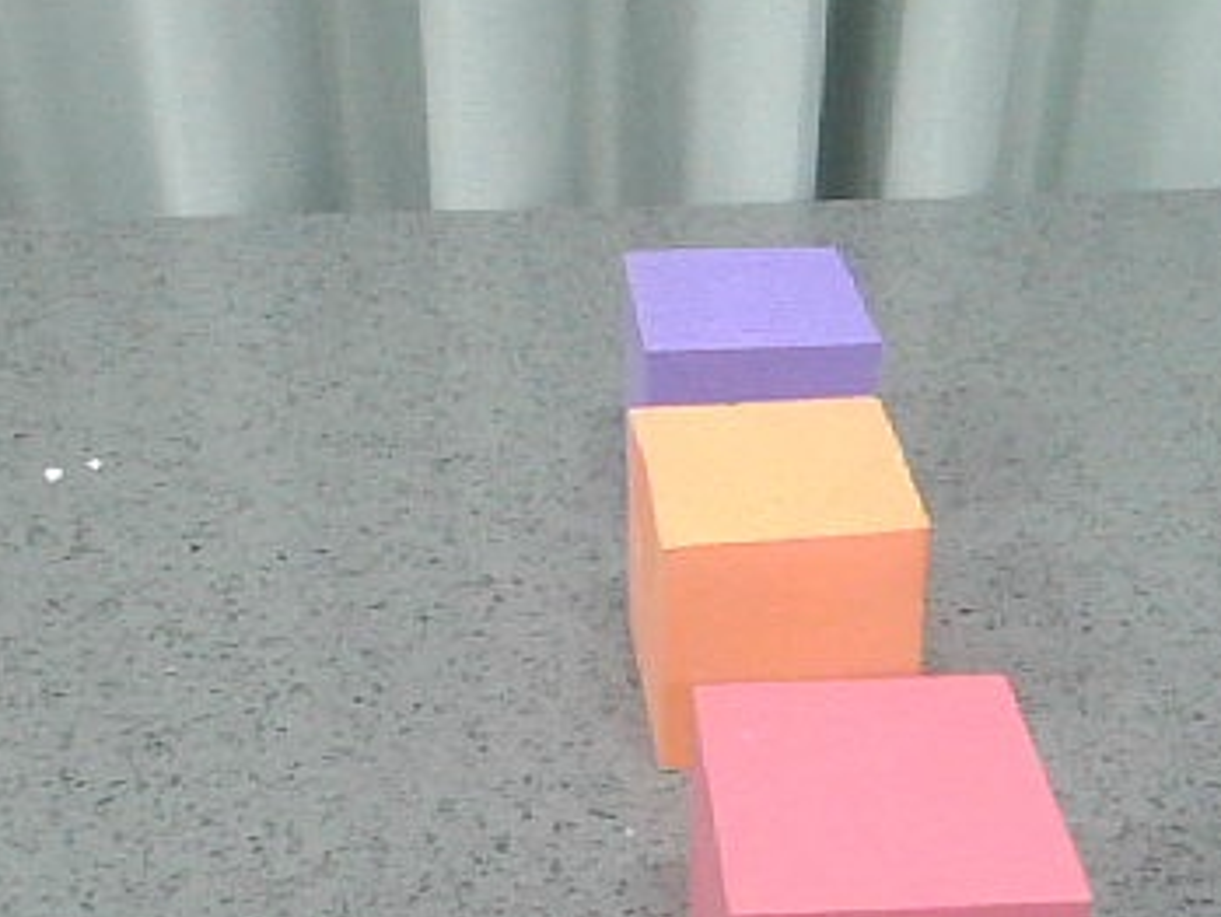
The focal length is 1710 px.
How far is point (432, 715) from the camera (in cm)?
40.4
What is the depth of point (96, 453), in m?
0.493
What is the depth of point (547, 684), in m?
0.415
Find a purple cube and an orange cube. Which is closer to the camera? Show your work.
Purple cube: at (732, 323), depth ≈ 43.7 cm
Orange cube: at (778, 530), depth ≈ 35.8 cm
Depths: 35.8 < 43.7
Closer to the camera: orange cube
